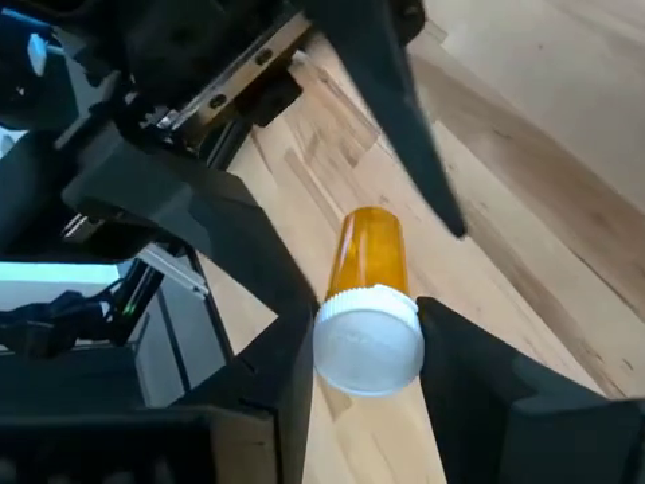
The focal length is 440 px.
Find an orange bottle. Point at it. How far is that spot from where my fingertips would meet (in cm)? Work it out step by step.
Where the fingertips would meet: pixel (367, 316), depth ≈ 10.9 cm
Orange bottle: pixel (367, 253), depth ≈ 11.7 cm
Ahead = object depth − fingertip depth = 11.7 − 10.9 = 0.8 cm
Right of the fingertips ≈ 0.1 cm
Down from the fingertips ≈ -1.5 cm
Total distance = √(ahead² + right² + down²) = √(0.8² + 0.1² + (-1.5)²) = 1.7 cm
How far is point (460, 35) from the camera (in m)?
0.354
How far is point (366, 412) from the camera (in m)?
0.380
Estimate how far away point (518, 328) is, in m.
0.298
